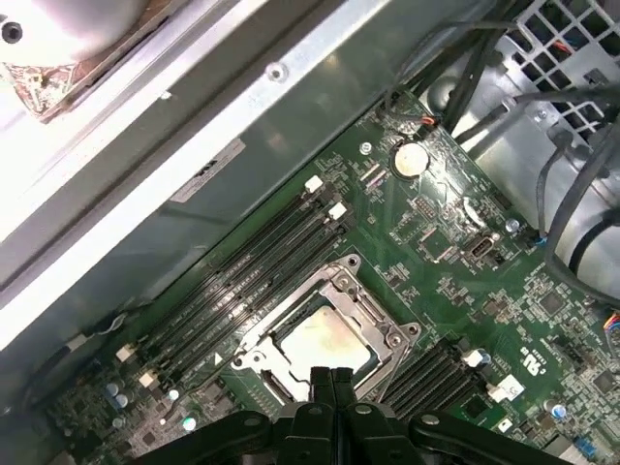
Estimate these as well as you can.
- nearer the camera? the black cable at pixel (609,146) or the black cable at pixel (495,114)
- the black cable at pixel (609,146)
